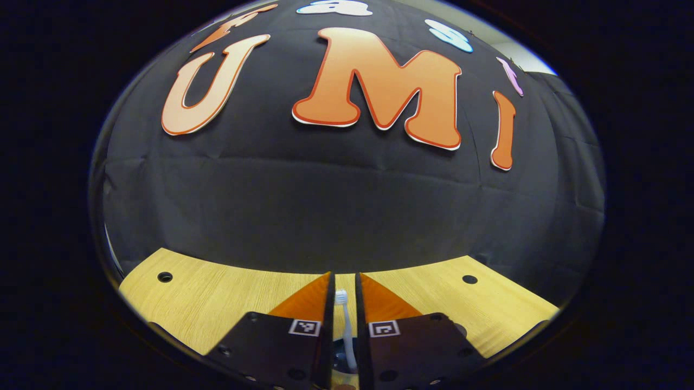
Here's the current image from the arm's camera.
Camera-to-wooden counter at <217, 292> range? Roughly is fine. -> 258 millimeters.
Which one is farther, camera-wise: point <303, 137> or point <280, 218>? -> Point <280, 218>.
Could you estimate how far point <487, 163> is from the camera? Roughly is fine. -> 373 millimeters.
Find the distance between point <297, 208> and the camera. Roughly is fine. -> 342 millimeters.
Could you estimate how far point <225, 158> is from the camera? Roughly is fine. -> 277 millimeters.
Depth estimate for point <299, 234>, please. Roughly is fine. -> 366 millimeters.
